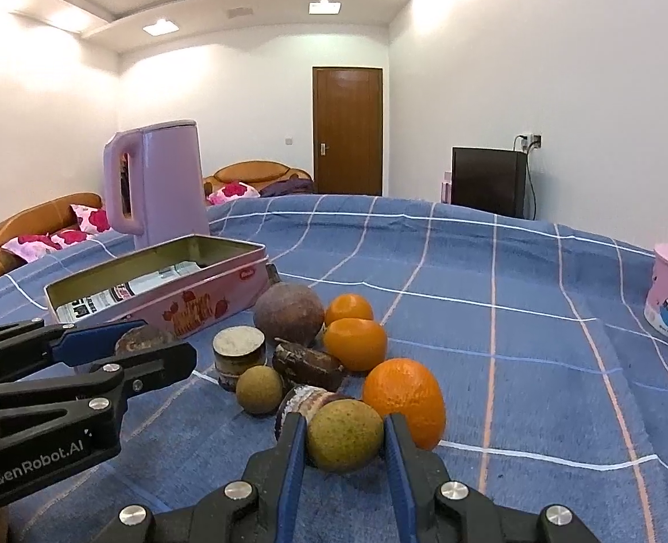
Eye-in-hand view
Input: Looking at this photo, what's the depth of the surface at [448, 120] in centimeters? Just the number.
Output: 254
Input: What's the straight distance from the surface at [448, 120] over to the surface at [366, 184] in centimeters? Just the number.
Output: 209
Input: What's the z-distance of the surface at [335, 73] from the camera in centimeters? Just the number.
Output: 408
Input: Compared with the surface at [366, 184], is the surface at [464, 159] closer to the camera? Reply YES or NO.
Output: YES.
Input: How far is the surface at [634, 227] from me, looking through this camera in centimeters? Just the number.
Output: 90
